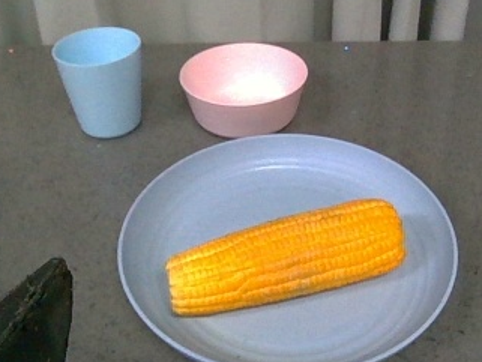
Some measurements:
### I need the width of the corn at 332,247. In centimetres, please. Just the number.
4.8

